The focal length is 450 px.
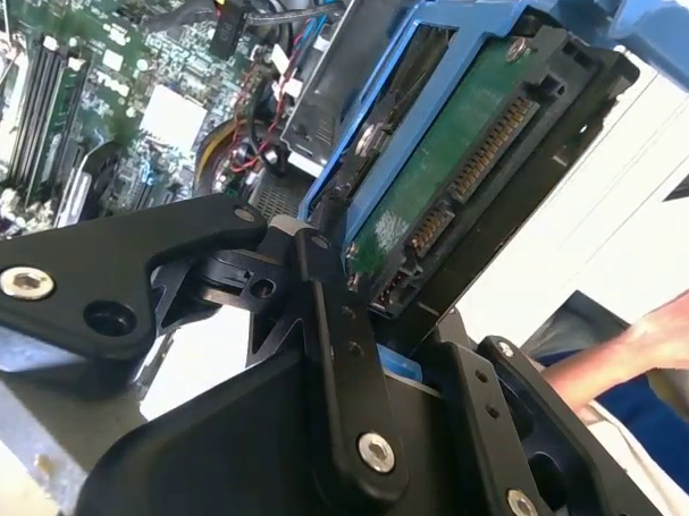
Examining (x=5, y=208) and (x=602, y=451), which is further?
(x=5, y=208)

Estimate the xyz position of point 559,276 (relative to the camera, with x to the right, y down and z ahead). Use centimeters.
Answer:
(25.9, 2.2, 53.9)

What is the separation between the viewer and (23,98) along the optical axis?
1.262ft

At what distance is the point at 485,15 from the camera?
0.114m

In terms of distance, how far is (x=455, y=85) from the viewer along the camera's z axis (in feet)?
0.382

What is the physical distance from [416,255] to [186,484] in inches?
2.78

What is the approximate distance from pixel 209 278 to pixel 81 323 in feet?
0.136

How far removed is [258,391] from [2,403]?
3.6 cm

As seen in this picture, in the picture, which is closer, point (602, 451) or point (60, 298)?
point (60, 298)

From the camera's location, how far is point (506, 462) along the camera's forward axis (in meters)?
0.078

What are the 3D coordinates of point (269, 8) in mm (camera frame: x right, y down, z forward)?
(-61, -205, 364)

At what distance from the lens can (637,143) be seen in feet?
1.476

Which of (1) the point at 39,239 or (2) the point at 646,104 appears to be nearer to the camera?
(1) the point at 39,239

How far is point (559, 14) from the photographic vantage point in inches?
3.65

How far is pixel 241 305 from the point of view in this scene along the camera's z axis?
0.361 feet

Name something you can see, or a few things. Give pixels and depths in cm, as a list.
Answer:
- disk (462, 152): 10.2 cm

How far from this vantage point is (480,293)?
0.542 m

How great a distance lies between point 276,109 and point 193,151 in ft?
0.354
